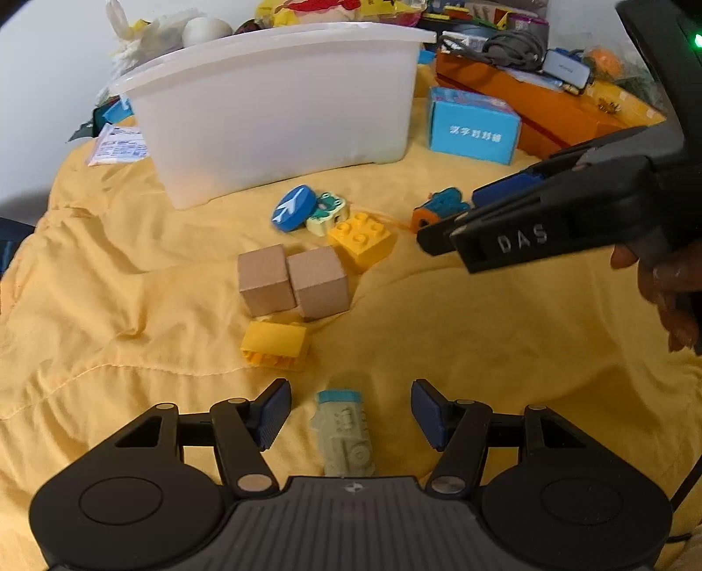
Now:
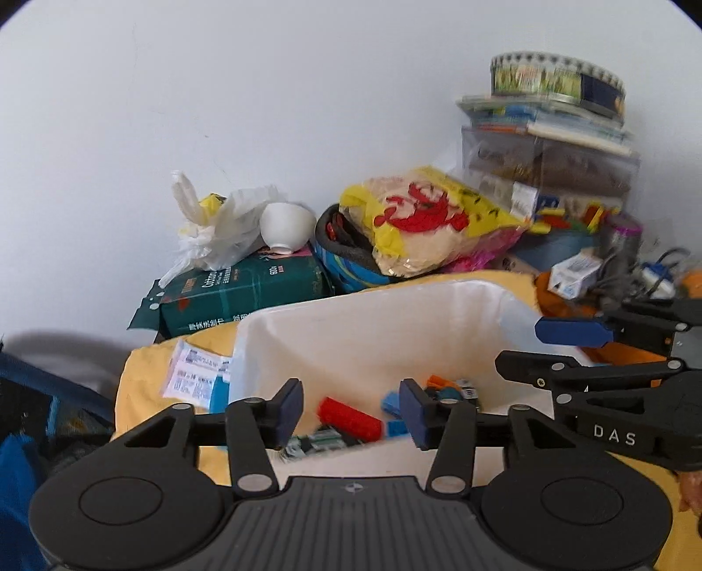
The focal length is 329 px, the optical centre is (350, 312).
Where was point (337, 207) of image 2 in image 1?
[252, 21]
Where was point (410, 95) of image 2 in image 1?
out of view
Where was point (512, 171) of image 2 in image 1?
out of view
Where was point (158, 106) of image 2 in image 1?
out of view
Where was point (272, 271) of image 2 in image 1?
hidden
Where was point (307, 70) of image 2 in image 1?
out of view
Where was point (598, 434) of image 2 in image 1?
on the gripper
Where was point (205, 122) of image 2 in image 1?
out of view
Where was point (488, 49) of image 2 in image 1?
out of view
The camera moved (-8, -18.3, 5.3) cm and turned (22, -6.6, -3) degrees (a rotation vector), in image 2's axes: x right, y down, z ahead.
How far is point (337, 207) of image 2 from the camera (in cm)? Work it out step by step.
Match in image 1: (252, 21)
Lens distortion: too large to triangulate
Depth by eye: about 57.0 cm
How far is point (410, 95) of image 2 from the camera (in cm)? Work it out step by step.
Match in image 1: out of view, so can't triangulate
Depth by eye: about 52.2 cm
